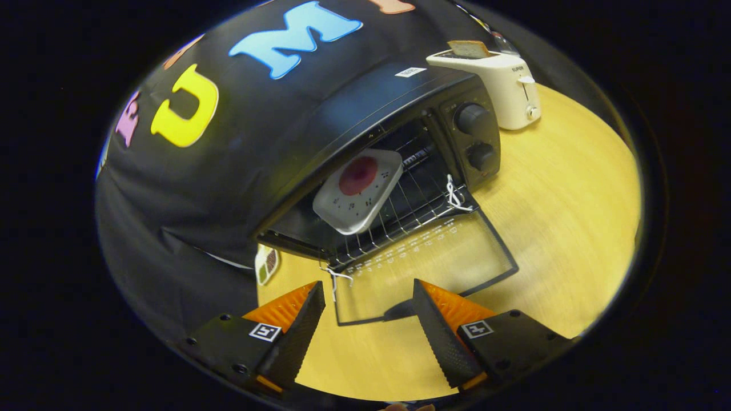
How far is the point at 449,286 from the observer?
19.6 centimetres

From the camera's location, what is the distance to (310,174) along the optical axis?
154mm

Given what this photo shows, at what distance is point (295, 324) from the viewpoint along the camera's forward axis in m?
0.071

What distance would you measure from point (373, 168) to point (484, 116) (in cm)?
17.8

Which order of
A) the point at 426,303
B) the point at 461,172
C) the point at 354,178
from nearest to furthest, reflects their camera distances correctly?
1. the point at 426,303
2. the point at 461,172
3. the point at 354,178

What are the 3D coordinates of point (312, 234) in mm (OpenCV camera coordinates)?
(-89, 44, 268)

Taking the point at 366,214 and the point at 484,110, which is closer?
the point at 484,110

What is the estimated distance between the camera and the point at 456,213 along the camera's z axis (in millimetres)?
205

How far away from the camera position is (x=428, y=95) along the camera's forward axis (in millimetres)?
112

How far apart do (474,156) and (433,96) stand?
9.3 centimetres

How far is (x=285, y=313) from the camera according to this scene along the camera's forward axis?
0.266 ft

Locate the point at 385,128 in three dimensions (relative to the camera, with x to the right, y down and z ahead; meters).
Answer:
(0.011, -0.072, 0.130)

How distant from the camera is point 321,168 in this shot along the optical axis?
0.493ft

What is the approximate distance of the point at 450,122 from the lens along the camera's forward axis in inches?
5.29

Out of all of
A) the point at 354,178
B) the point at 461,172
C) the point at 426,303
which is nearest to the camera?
the point at 426,303

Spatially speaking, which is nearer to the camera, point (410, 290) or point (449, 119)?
point (449, 119)

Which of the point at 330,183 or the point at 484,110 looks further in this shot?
the point at 330,183

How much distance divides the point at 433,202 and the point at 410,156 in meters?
0.100

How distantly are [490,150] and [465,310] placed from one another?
175 millimetres

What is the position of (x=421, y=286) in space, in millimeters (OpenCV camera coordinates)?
(37, 66, 121)

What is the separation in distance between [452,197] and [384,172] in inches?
3.86

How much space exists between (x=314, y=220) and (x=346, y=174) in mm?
100

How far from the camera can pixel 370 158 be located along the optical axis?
286mm
